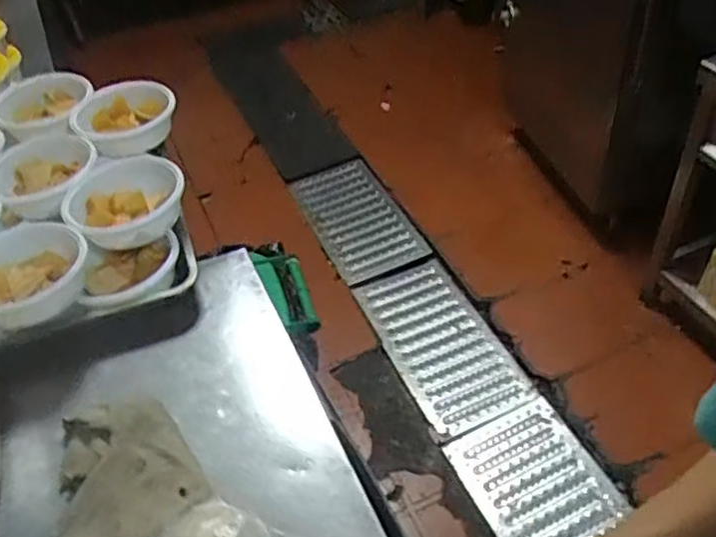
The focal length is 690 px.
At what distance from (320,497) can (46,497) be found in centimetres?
31.2

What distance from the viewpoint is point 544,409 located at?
1.717m

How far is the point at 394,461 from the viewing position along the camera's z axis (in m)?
1.661

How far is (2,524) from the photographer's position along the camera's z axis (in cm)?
79.2

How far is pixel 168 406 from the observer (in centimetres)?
87.3

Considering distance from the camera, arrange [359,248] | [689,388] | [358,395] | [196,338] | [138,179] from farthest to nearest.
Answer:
[359,248], [358,395], [689,388], [138,179], [196,338]

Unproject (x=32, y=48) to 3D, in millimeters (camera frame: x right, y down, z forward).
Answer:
(-788, -532, 1686)

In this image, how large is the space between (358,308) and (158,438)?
128.4 cm

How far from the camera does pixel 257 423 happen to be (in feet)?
2.799

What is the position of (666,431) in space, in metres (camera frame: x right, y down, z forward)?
(0.712, 0.375, 1.589)

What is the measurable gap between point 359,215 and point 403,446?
3.018 feet

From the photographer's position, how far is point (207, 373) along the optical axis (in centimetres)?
90.7

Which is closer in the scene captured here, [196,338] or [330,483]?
[330,483]

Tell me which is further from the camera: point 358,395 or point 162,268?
point 358,395

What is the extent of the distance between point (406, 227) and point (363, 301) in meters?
0.371

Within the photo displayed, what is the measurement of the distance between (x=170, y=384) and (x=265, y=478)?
0.193 m

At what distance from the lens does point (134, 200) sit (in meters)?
1.054

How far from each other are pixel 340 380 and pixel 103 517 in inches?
42.57

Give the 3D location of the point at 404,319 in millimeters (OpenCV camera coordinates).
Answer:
(137, 148, 2013)

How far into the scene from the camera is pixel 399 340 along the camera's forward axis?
6.435ft

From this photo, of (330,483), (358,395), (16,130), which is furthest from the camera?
(358,395)

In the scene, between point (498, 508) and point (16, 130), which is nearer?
point (16, 130)

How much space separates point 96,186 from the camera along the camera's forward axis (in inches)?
41.75
